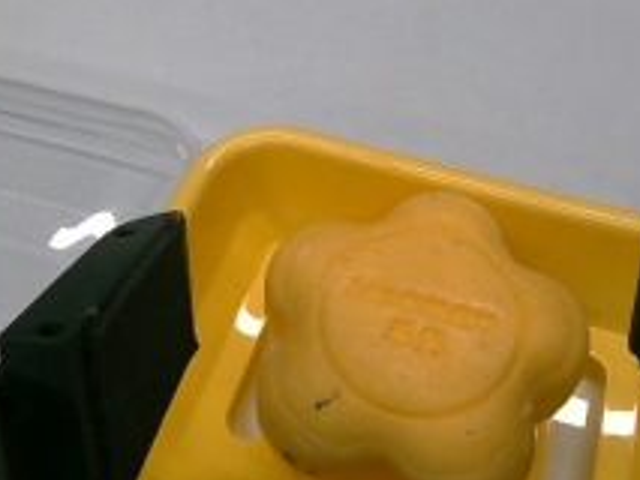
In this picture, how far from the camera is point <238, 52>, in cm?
About 22.1 centimeters
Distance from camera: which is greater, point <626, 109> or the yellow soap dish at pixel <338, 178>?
Point <626, 109>
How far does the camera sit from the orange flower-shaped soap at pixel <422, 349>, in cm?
About 11.5 centimeters
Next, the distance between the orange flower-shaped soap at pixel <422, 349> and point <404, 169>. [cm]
About 4.8 centimeters
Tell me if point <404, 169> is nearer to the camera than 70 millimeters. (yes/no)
No
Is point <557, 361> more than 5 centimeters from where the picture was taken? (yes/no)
Yes
